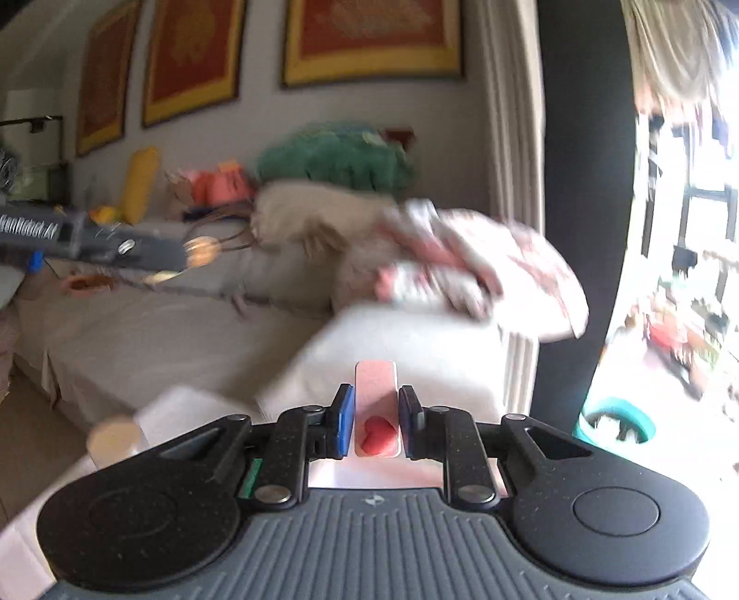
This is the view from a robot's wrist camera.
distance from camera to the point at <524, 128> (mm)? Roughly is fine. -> About 645 mm
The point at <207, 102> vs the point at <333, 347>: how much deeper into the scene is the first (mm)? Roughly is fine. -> About 788 mm
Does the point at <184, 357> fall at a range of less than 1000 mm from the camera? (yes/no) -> Yes
